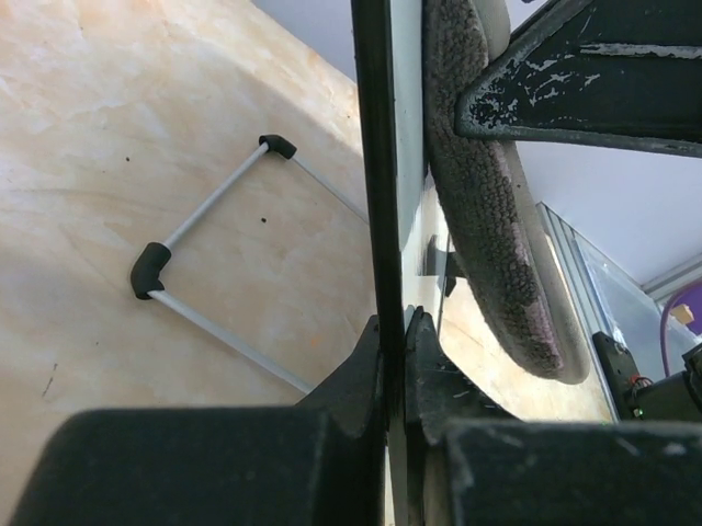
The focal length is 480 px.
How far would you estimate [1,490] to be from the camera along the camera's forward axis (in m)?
0.147

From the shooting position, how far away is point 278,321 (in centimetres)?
24.4

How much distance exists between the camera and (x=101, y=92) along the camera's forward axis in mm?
255

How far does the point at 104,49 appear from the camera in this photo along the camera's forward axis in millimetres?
273

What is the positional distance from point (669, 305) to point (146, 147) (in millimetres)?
786

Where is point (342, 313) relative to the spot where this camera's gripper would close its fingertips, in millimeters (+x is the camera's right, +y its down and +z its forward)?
(-19, 10, 129)

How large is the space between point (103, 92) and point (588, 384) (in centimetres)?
44.4

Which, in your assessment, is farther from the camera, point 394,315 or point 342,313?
point 342,313

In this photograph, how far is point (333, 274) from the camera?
291 millimetres

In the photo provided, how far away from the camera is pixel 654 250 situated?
2.326 feet

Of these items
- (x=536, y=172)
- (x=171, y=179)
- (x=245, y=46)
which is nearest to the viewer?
(x=171, y=179)

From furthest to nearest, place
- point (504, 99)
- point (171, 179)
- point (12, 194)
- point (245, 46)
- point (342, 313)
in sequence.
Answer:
1. point (245, 46)
2. point (342, 313)
3. point (171, 179)
4. point (12, 194)
5. point (504, 99)

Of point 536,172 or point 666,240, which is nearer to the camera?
point 536,172

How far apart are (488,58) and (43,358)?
0.173m

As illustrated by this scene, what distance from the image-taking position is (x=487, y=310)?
14.7 cm

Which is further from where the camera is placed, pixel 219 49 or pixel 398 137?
pixel 219 49

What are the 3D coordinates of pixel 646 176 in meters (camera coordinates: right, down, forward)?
(0.409, -0.119, 0.614)

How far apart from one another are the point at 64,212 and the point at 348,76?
34.7 centimetres

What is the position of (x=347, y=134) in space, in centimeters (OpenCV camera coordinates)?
(-0.2, -10.7, 39.7)

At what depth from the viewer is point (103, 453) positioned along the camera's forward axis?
3.4 centimetres

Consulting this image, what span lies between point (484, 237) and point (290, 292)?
0.477ft

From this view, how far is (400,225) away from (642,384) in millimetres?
507

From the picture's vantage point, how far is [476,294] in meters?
0.150

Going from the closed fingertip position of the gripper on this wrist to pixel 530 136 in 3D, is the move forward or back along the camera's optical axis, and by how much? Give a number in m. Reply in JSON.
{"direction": "back", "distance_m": 0.023}

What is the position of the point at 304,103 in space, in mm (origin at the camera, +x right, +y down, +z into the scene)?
(-36, -126, 380)

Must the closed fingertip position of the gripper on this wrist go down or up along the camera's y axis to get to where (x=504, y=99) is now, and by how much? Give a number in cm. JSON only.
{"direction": "up", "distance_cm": 6.3}

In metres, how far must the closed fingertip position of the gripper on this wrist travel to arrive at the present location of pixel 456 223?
0.036
